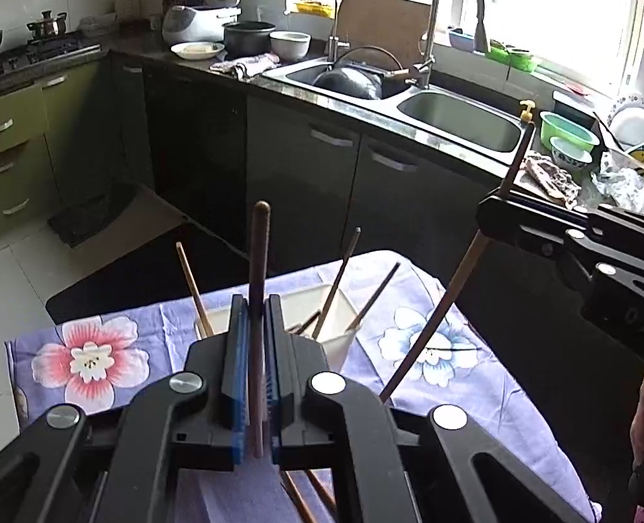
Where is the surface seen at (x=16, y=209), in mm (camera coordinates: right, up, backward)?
(-1393, 204, -1380)

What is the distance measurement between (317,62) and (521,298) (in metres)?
1.036

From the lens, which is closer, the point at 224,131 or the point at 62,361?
the point at 62,361

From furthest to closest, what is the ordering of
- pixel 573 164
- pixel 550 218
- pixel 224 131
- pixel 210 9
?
1. pixel 210 9
2. pixel 224 131
3. pixel 573 164
4. pixel 550 218

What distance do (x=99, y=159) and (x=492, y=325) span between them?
71.57 inches

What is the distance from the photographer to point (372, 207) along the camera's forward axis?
3.436 ft

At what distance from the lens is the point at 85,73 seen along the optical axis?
132.6 centimetres

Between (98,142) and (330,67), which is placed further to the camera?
(98,142)

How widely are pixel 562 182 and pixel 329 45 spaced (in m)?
0.976

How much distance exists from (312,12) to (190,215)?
1.052 meters

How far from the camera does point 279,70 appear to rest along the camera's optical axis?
1.152 metres

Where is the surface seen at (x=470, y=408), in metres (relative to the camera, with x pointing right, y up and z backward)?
(0.203, -0.198, -0.469)

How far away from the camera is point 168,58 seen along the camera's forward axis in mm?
1233

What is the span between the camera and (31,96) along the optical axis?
1.111 meters

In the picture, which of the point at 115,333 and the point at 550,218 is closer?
the point at 550,218

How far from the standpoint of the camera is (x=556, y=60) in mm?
1075

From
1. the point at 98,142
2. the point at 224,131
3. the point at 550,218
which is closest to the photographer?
the point at 550,218

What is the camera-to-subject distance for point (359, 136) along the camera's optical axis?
945 millimetres

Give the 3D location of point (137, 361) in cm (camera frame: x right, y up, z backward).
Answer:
(-23.2, -13.6, -45.4)

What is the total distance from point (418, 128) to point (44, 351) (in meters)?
0.903

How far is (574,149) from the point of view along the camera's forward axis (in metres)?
0.834

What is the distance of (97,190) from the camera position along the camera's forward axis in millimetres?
1744

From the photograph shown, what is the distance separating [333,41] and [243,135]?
0.515 metres
